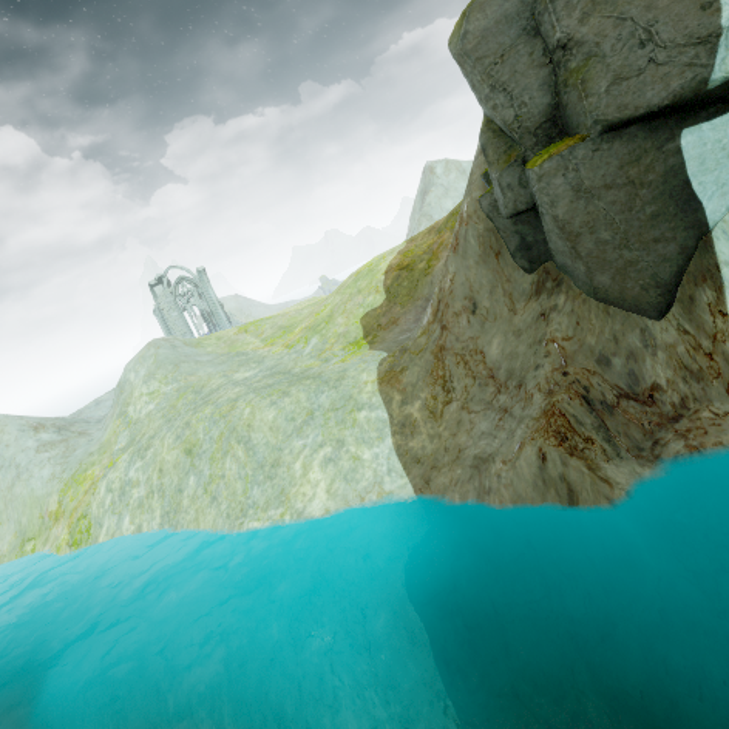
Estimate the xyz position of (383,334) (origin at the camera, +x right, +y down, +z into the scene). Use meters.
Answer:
(0.89, -1.67, 26.20)

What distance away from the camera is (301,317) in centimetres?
3647

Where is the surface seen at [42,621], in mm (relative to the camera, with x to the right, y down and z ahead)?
(-15913, 12571, 23933)

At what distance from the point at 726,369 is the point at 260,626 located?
15497 mm

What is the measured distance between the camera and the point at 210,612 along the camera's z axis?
18.3 metres

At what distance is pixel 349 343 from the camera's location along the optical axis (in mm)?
27459

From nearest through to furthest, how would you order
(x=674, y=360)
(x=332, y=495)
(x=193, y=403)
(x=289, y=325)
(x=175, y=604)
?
(x=674, y=360) < (x=332, y=495) < (x=175, y=604) < (x=193, y=403) < (x=289, y=325)

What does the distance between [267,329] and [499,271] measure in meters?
22.5

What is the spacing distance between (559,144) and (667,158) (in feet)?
8.59

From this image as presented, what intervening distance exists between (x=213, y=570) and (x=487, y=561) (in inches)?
420

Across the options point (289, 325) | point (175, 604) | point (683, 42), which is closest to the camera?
point (683, 42)

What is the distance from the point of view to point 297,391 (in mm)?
22617

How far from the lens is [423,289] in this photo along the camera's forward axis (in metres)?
26.8

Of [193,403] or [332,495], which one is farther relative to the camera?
[193,403]

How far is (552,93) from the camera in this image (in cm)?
1335

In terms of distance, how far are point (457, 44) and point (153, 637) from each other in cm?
2291

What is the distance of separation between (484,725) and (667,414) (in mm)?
9181

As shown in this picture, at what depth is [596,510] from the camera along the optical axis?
12901 mm

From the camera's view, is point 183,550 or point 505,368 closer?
point 505,368

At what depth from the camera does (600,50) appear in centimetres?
1219

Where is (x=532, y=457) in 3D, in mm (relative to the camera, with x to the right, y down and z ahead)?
(4355, 2411, 13822)

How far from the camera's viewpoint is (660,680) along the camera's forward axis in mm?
12151

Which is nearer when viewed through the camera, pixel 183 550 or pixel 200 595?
pixel 200 595
